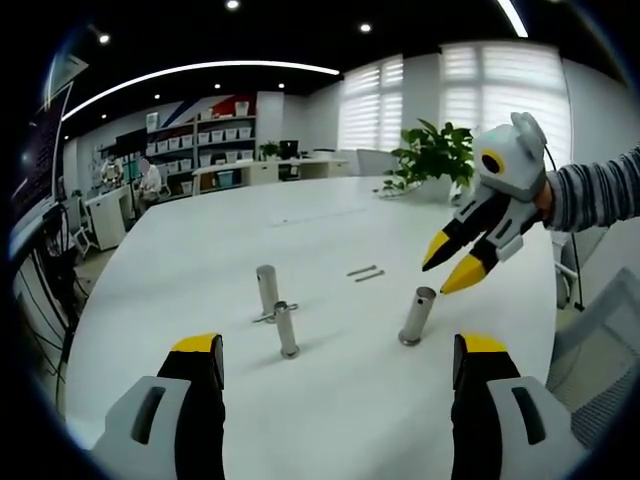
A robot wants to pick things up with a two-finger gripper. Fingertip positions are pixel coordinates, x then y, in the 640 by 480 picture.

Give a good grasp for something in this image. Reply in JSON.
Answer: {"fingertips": [[398, 310], [436, 323]]}

